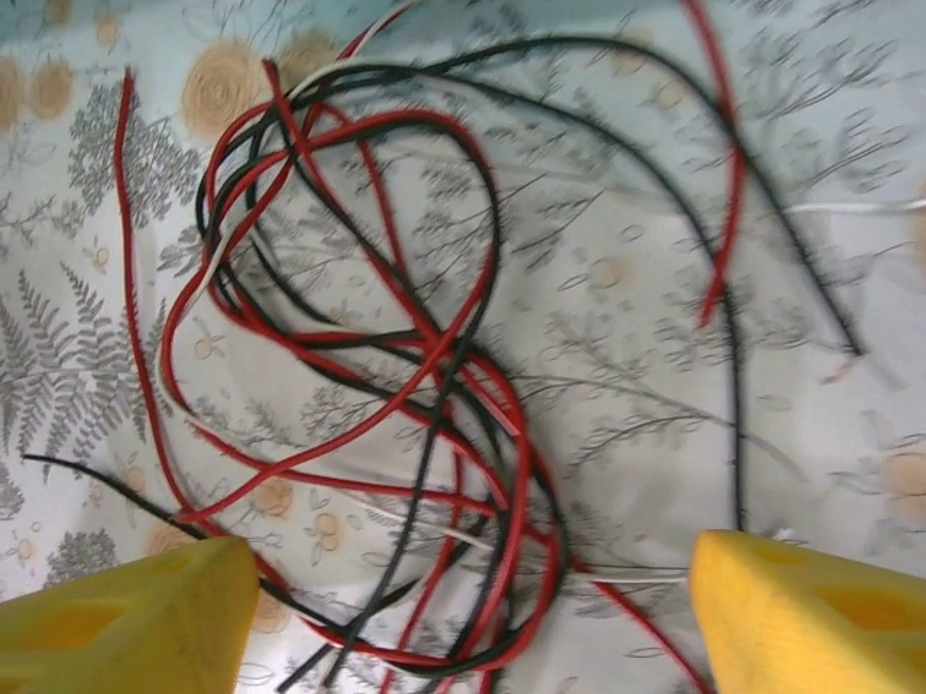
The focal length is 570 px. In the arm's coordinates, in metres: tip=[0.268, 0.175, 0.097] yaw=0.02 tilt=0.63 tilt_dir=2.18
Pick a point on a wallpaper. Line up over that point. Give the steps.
Wallpaper: at (589, 324)
Where the gripper would land: (577, 481)
Offset right in the image ≈ 0.006 m
Offset up in the image ≈ 0.048 m
Image right, in the arm's axes = (cos(yaw), sin(yaw)) = (cos(0.02), sin(0.02)) = (1.000, 0.020)
Image up, in the arm's axes = (-sin(yaw), cos(yaw)) = (-0.020, 1.000)
Move = offset right × image right + offset up × image up = 0.006 × (1.000, 0.020) + 0.048 × (-0.020, 1.000) = (0.005, 0.048) m
Target = tip + move = (0.268, 0.175) + (0.005, 0.048) = (0.273, 0.223) m
Length of the move = √(0.005² + 0.048²) = 0.048 m
Lined up before moving (within 0.02 m)? 0.048 ≥ 0.02, so no
